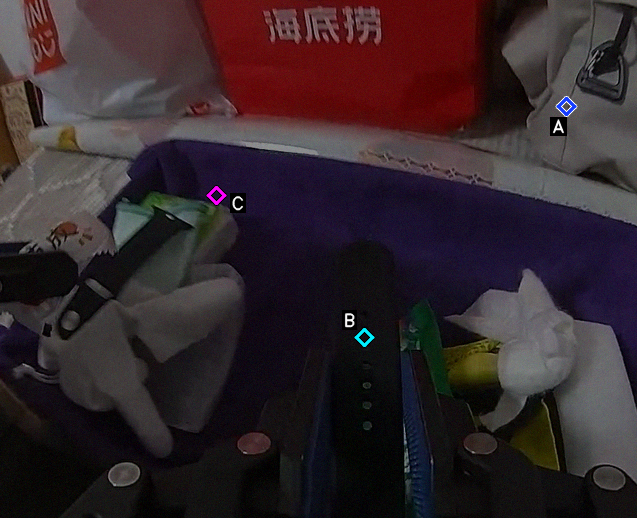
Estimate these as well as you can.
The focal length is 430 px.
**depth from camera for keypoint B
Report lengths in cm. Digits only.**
13

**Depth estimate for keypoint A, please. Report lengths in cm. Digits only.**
23

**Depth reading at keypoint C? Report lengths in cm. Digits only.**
29

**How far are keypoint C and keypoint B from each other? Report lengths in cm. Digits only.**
20

